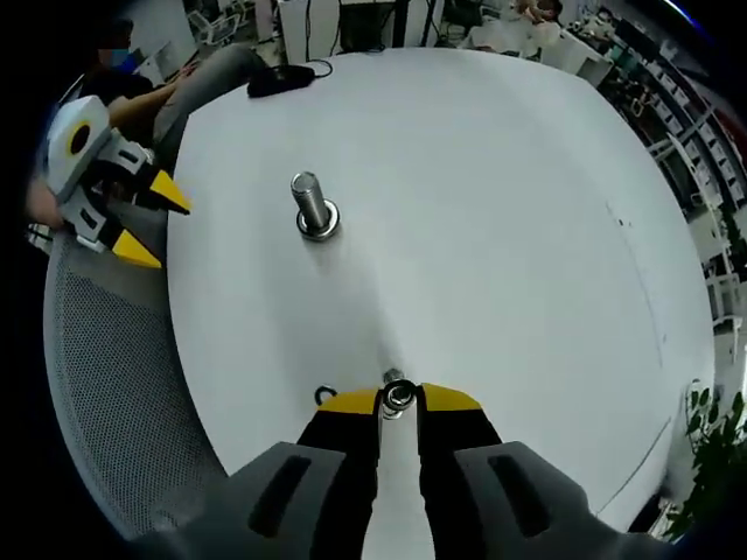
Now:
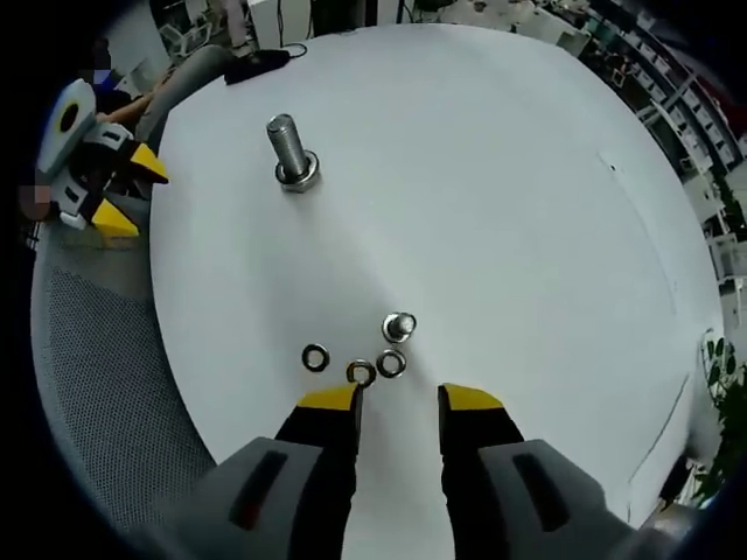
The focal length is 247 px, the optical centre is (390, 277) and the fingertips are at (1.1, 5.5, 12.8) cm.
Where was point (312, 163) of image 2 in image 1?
[333, 216]
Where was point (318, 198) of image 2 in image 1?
[337, 250]
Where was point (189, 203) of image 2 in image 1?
[208, 224]
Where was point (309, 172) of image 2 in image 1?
[330, 225]
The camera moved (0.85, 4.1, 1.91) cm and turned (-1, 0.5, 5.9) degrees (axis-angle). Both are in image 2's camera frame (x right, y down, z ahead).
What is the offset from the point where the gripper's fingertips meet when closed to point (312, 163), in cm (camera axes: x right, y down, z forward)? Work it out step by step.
Same point in image 1: (333, 216)
Lens distortion: too large to triangulate
Estimated depth ≈ 17.2 cm
Right of the camera ≈ -6.2 cm
Down from the camera ≈ -9.0 cm
Offset = (right, down, depth) - fingertips = (-6.2, -9.0, 17.2) - (1.1, 5.5, 12.8) = (-7.3, -14.5, 4.4) cm
Between the fingers? no
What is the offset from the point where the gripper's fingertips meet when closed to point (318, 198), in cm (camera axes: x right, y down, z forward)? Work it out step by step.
Same point in image 1: (337, 250)
Lens distortion: too large to triangulate
Estimated depth ≈ 18.3 cm
Right of the camera ≈ -5.8 cm
Down from the camera ≈ -6.3 cm
Offset = (right, down, depth) - fingertips = (-5.8, -6.3, 18.3) - (1.1, 5.5, 12.8) = (-6.9, -11.8, 5.5) cm
Between the fingers? no
